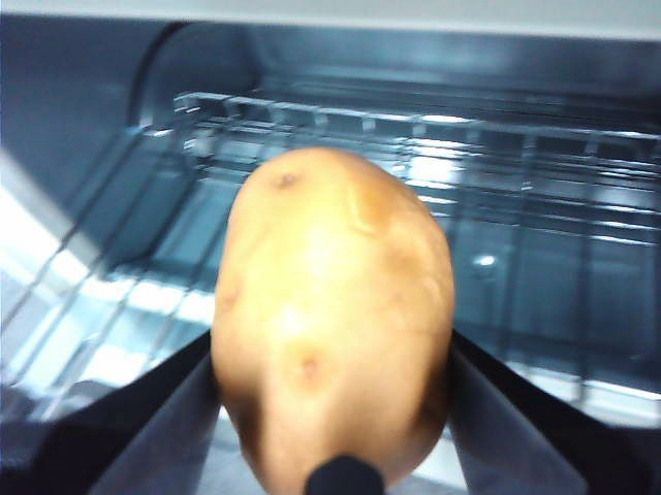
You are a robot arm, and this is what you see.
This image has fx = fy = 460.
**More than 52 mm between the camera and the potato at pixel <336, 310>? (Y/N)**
Y.

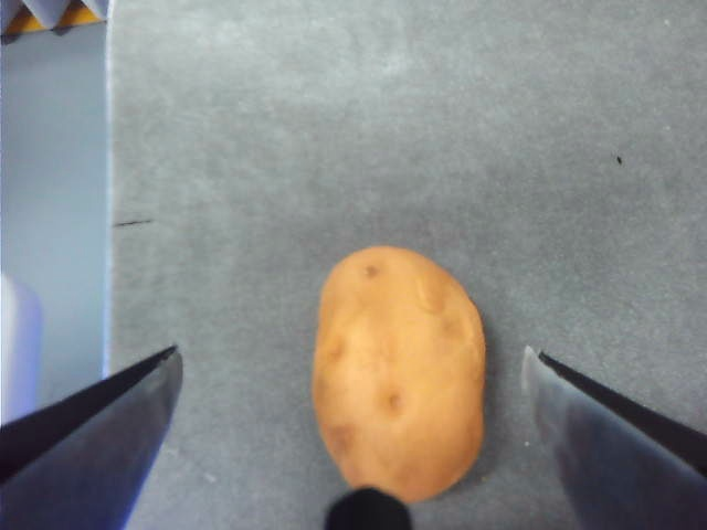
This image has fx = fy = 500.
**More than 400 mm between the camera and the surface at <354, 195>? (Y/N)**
N.

